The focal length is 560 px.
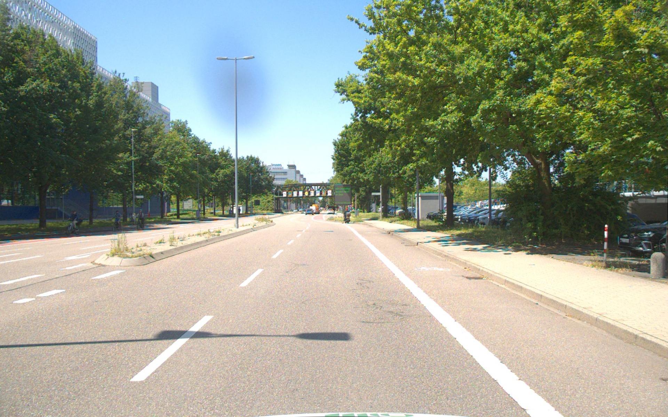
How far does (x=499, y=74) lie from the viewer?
1739 cm

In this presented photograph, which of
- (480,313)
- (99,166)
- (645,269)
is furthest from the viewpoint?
(99,166)

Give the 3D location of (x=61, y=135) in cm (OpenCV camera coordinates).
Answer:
(-2430, -577, 4904)

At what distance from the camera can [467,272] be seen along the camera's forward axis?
44.7 ft

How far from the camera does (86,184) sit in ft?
180

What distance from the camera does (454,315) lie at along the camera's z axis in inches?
324

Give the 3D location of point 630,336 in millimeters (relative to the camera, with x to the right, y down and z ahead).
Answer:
(3584, 1541, 6924)

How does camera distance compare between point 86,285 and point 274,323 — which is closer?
point 274,323

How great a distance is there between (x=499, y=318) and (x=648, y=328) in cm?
186

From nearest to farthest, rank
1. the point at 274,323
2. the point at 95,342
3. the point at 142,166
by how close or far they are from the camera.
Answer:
1. the point at 95,342
2. the point at 274,323
3. the point at 142,166

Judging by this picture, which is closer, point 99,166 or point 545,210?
point 545,210

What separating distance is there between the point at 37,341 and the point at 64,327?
77cm

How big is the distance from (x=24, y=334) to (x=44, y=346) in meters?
0.74

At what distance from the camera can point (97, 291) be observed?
10088 mm

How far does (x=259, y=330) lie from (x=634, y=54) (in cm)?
834

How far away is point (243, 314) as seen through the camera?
8.14 metres

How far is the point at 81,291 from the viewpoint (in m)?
9.95

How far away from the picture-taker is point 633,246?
17234 millimetres

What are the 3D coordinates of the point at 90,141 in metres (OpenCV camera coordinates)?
(-21.46, -5.24, 48.49)

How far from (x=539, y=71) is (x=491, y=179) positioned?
1286 centimetres

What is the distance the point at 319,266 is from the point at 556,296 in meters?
6.80

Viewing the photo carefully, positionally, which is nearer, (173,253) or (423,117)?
(173,253)

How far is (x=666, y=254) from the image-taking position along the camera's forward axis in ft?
42.5
